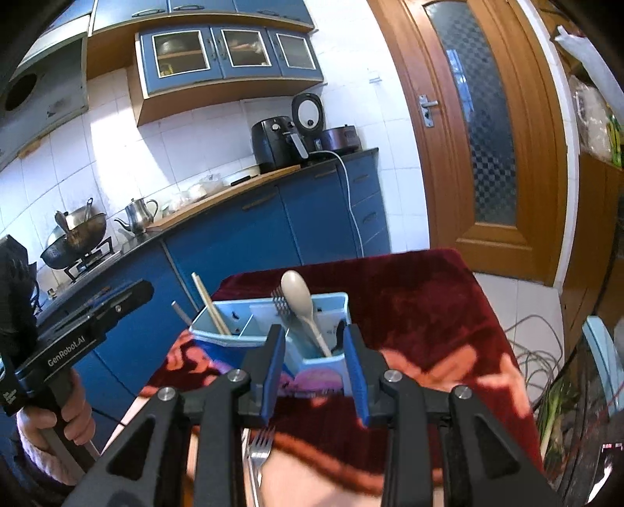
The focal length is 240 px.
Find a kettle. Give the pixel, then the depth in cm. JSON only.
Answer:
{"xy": [139, 214], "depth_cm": 82.4}

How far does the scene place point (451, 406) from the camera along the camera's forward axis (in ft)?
0.206

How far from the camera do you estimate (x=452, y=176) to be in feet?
3.434

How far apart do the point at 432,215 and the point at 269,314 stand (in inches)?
50.14

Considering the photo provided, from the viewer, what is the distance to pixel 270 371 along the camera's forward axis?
0.084m

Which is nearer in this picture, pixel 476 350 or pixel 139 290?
pixel 139 290

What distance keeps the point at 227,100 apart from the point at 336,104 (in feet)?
2.231

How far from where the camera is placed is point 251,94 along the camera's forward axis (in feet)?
3.641

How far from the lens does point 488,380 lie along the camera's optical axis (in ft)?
0.645

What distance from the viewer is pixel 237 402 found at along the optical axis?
69mm

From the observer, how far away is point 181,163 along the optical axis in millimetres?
1002

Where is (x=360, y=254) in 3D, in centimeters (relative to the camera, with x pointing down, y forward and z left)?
(-9.4, 133.9, -27.2)

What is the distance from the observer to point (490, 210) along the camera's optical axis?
0.995m

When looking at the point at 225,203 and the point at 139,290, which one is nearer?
the point at 139,290

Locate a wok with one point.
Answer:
(74, 237)

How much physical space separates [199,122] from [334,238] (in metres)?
0.978

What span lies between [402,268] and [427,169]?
38.91 inches

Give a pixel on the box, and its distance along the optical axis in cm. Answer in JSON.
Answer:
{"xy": [230, 337], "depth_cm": 23.3}

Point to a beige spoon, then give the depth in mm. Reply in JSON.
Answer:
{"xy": [298, 296], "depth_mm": 255}

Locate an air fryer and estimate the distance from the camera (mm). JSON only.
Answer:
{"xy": [273, 144], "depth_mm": 1030}

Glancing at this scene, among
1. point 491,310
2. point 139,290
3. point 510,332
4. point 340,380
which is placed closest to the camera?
point 139,290

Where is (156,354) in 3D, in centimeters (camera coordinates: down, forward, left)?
(27.1, 61.7, 50.4)
